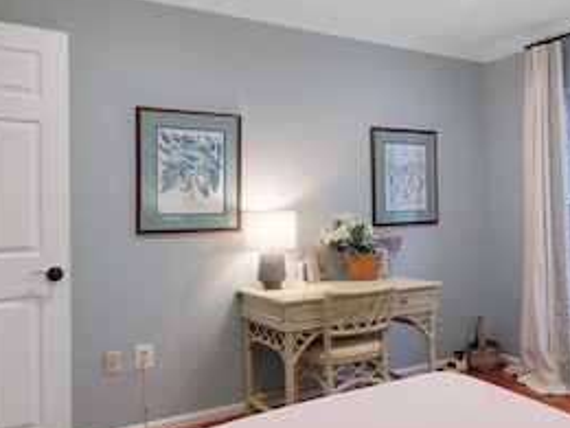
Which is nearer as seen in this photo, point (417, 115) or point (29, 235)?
point (29, 235)

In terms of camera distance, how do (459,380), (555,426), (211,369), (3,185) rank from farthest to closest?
1. (211,369)
2. (3,185)
3. (459,380)
4. (555,426)

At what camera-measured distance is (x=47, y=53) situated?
3.14m

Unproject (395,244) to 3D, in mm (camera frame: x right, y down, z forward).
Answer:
(750, 203, 3897)

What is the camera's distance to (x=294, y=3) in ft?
12.1

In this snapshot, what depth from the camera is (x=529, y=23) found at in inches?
149

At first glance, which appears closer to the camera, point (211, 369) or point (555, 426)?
point (555, 426)

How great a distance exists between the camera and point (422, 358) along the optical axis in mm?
4160

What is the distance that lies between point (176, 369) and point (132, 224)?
2.70 feet

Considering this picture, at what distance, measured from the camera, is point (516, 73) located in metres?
4.14

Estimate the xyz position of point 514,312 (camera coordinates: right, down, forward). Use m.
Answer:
(1.71, 0.74, 4.19)

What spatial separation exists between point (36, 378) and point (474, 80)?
3.37 m

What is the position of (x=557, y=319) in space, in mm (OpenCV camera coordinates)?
(1815, 706, 3671)

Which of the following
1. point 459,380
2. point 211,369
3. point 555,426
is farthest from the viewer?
point 211,369

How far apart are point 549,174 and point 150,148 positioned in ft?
8.03

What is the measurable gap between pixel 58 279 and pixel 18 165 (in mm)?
538

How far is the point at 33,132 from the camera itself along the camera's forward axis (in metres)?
3.11

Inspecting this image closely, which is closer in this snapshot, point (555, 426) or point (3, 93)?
point (555, 426)

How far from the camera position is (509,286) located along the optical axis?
167 inches

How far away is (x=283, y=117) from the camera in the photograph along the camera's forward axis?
12.5 ft

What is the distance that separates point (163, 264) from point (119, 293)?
0.25m

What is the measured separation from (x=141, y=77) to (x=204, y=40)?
16.5 inches

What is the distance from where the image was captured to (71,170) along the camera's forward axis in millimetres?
3352
